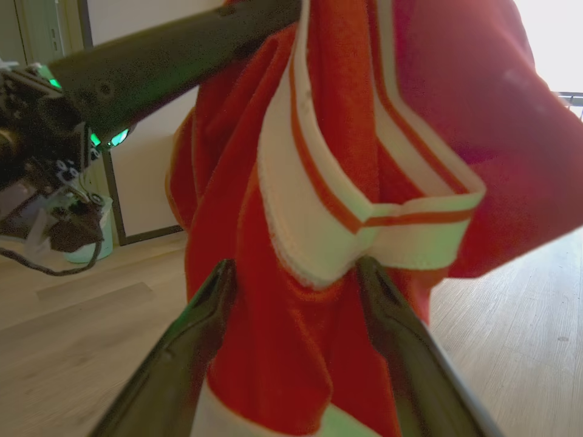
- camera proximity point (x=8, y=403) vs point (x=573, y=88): point (x=8, y=403)
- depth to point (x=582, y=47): 2414 millimetres
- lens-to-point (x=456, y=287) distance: 1162 millimetres
